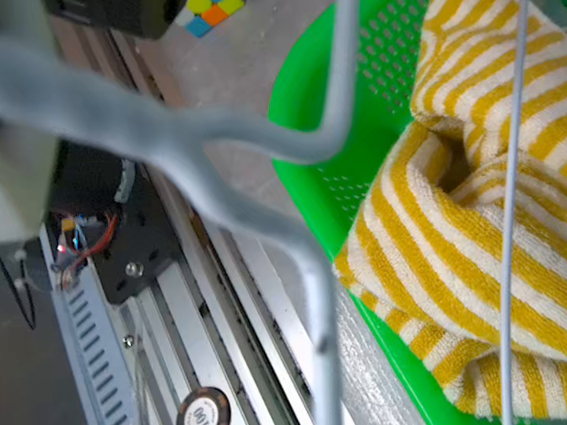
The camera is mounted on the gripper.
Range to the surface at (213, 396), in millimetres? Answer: 416 mm
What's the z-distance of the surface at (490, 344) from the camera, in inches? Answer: 8.8 in
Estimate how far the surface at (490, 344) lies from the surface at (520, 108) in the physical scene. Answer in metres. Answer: 0.099 m
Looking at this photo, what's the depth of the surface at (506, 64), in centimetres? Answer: 22.1 cm
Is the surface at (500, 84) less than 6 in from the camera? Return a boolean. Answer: false
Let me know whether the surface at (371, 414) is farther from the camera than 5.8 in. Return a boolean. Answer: true
